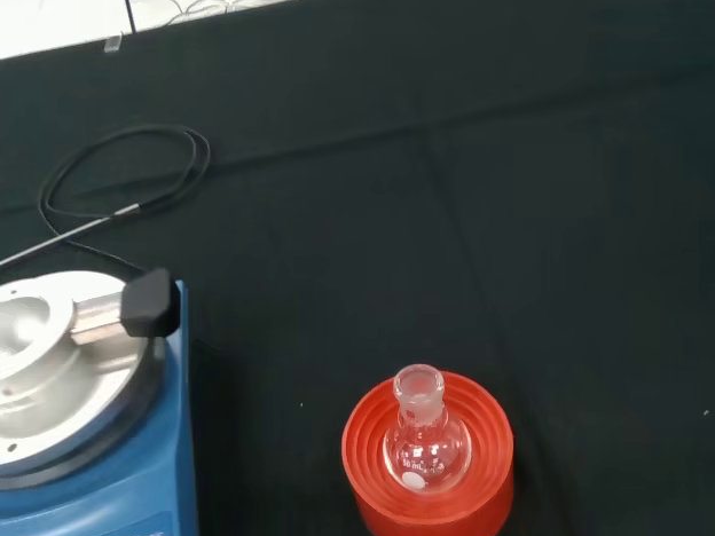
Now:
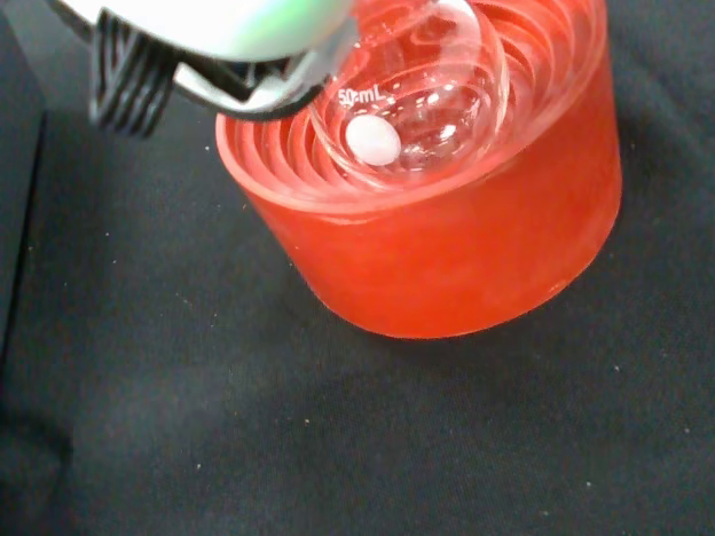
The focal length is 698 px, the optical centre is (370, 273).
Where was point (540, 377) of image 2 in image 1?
out of view
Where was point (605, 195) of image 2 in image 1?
[503, 512]
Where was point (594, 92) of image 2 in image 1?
[504, 485]
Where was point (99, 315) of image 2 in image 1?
[244, 507]
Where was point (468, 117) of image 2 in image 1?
[453, 475]
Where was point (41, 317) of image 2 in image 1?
[209, 500]
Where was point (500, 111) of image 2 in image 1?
[466, 476]
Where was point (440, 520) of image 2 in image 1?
out of view
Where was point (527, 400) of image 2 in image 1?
out of view
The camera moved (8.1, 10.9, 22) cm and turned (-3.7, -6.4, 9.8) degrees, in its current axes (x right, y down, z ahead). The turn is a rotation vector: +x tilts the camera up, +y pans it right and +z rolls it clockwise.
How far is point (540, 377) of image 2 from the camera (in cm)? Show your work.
Same point in image 1: out of view, so can't triangulate
Estimated depth: about 16.1 cm
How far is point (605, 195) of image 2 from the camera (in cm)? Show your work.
Same point in image 1: (503, 512)
Lens distortion: small
With the camera's turn undone = (503, 512) rotated by (3.7, 6.4, -9.8) degrees = (618, 436)
Disparity in y = 436 - 195 = 241 px
Pixels from centre = 436 - 273 = 163 px
Depth = (focal length * move down - pixels from centre * move ahead) / disparity = (698 * 10.9 - 163 * 22) / 241 = (7608.2 - 3586) / 241 = 4022.2 / 241 = 16.7 cm
